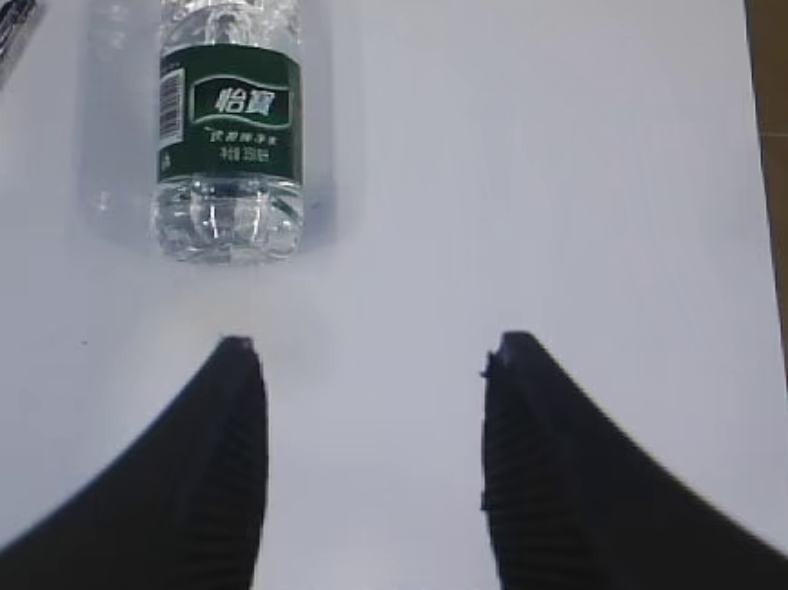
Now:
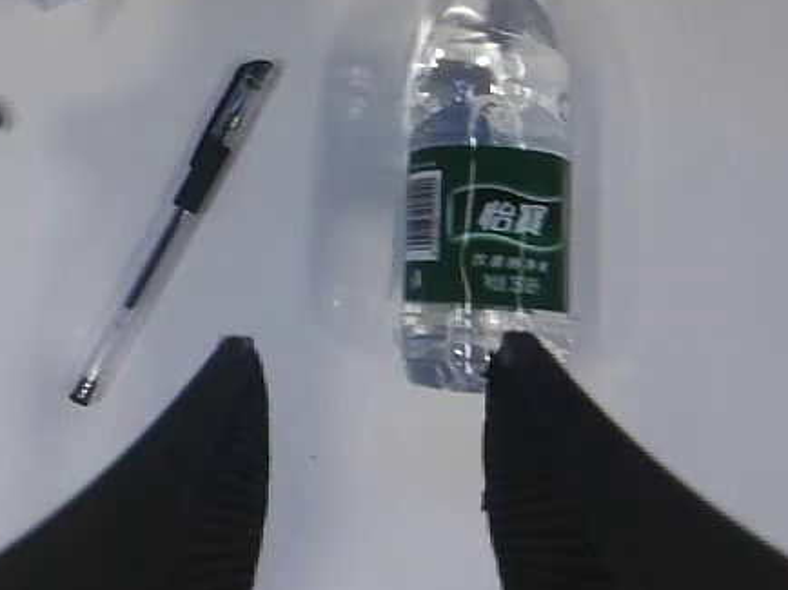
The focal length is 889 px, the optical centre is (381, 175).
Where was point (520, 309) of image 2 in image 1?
[253, 175]
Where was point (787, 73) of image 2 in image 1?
[479, 5]
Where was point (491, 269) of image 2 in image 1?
[226, 143]
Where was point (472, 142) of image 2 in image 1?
[210, 43]
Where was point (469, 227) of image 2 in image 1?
[208, 111]
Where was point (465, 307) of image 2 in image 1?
[205, 176]
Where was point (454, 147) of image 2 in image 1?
[194, 48]
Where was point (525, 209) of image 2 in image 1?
[255, 94]
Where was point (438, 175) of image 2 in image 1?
[181, 72]
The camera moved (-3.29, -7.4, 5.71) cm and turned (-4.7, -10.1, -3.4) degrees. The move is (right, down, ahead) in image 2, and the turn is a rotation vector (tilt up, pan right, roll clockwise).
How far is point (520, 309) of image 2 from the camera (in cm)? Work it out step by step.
Same point in image 1: (253, 175)
Lens distortion: small
Corrected for the turn = (253, 175) rotated by (4.7, 10.1, 3.4) degrees = (413, 99)
Disparity in y = 99 - 309 = -210 px
Pixels from centre = 99 - 175 = -76 px
Depth = (focal length * move down - pixels from centre * move ahead) / disparity = (889 * (-7.4) - (-76) * 5.71) / (-210) = (-6578.6 - (-433.96)) / (-210) = -6144.64 / (-210) = 29.3 cm
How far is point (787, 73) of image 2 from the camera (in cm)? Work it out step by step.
Same point in image 1: (479, 5)
Lens distortion: small
Corrected for the turn = (479, 5) rotated by (4.7, 10.1, 3.4) degrees = (659, -69)
Disparity in y = -69 - 73 = -142 px
Pixels from centre = -69 - 175 = -244 px
Depth = (focal length * move down - pixels from centre * move ahead) / disparity = (889 * (-7.4) - (-244) * 5.71) / (-142) = (-6578.6 - (-1393.24)) / (-142) = -5185.36 / (-142) = 36.5 cm
